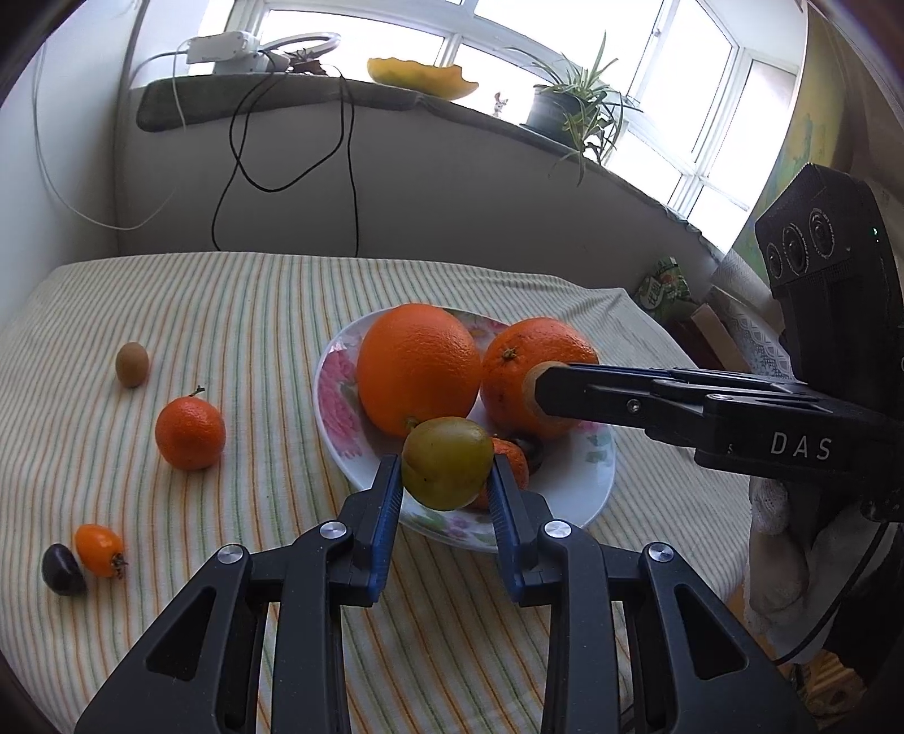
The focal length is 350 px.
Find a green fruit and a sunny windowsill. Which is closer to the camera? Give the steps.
Green fruit: pixel (447, 463), depth ≈ 10.2 cm
Sunny windowsill: pixel (283, 100), depth ≈ 30.9 cm
Comparison: 10.2 < 30.9
Closer: green fruit
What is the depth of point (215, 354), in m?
0.19
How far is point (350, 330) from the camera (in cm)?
19.3
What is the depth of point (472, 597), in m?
0.13
